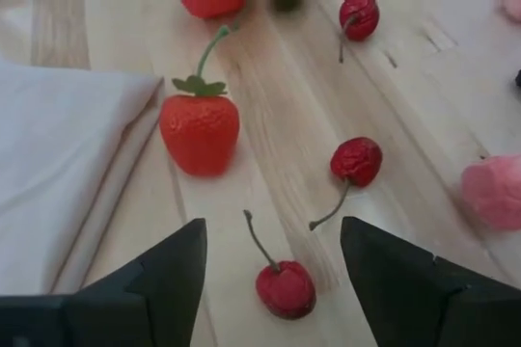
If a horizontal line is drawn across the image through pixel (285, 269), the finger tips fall above it.
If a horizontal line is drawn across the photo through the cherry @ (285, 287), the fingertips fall above it.
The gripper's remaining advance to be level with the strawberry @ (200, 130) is 4.4 cm.
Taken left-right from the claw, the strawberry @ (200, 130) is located 3.1 cm to the left.
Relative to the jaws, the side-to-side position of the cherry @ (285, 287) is 0.5 cm to the right.
